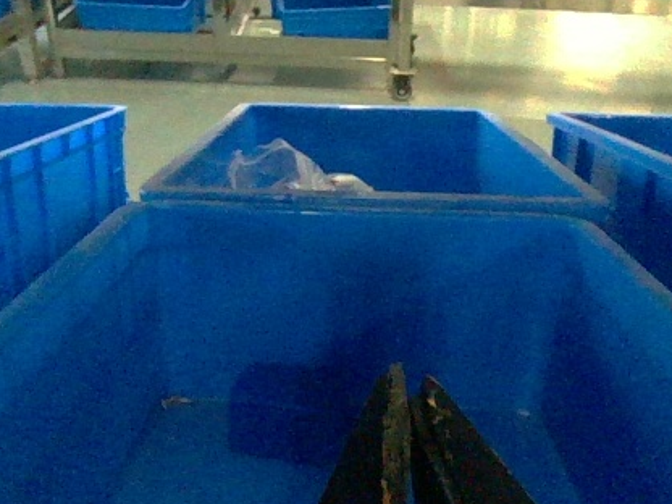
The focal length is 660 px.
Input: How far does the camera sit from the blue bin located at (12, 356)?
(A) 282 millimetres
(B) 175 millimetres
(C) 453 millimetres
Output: (A)
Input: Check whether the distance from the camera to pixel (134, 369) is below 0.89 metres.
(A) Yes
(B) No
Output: (A)
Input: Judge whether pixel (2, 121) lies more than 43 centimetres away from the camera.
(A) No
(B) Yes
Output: (B)
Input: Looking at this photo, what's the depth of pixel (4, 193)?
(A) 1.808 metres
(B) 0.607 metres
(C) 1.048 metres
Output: (B)
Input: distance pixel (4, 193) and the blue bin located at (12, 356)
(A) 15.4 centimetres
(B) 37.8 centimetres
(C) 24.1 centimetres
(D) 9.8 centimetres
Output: (B)
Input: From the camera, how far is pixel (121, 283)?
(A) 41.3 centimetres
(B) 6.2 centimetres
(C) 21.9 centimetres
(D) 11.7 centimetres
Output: (A)
